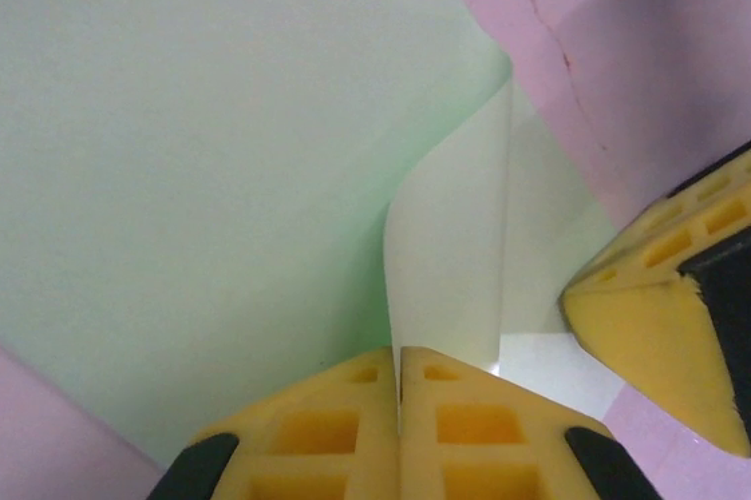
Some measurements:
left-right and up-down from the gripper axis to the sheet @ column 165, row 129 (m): left by 0.038; up by 0.043
